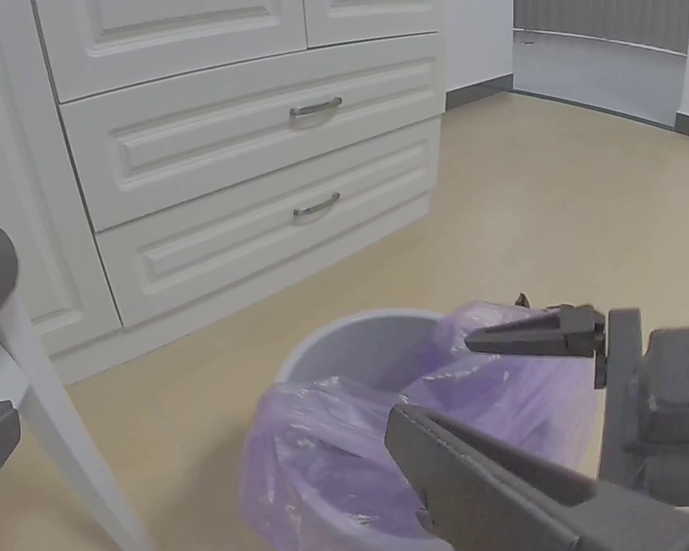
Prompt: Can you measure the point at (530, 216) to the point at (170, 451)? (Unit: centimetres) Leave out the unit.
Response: 99.4

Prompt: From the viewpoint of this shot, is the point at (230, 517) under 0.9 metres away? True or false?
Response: True

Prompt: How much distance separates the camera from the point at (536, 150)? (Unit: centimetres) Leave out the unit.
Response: 148.7

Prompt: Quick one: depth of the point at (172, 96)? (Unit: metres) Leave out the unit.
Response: 0.465

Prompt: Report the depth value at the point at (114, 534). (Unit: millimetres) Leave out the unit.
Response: 311

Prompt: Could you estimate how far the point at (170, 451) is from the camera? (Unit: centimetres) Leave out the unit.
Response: 51.4

